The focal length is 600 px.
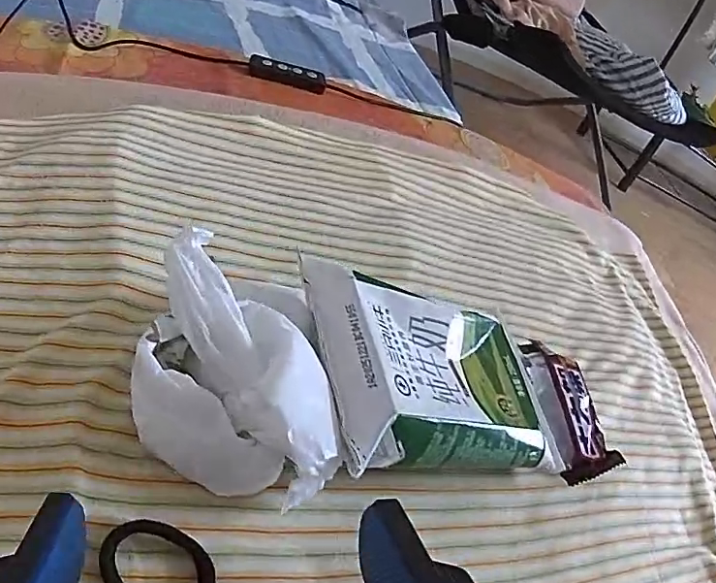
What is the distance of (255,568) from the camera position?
0.197 metres

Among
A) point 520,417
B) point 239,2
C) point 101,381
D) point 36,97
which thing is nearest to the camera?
point 101,381

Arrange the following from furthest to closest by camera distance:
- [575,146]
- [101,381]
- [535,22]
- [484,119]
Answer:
1. [575,146]
2. [484,119]
3. [535,22]
4. [101,381]

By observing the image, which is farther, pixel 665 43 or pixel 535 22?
pixel 665 43

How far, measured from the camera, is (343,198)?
0.368 metres

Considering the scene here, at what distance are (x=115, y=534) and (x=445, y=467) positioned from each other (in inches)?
5.32

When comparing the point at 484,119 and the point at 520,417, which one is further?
the point at 484,119

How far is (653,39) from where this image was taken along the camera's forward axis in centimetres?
185.0

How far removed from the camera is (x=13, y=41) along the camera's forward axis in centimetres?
38.9

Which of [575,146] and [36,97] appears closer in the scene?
[36,97]

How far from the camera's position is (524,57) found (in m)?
1.020

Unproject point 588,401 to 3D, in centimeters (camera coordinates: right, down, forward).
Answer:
(13.7, 5.9, 32.7)

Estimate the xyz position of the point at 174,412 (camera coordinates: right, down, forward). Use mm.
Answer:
(-61, 40, 190)

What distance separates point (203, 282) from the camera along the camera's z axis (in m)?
0.206

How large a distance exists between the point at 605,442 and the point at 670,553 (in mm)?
84

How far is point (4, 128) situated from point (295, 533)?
27.0 cm

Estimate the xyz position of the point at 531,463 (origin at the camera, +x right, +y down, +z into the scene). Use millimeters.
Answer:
(86, 79, 272)

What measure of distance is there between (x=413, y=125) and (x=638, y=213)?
141.2 cm

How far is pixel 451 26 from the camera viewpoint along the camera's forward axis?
1167 millimetres

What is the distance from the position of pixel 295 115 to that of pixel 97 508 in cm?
30.8

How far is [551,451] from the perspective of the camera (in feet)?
0.957

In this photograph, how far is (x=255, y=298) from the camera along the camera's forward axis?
24.0 centimetres

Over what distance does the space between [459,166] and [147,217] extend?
25.9cm
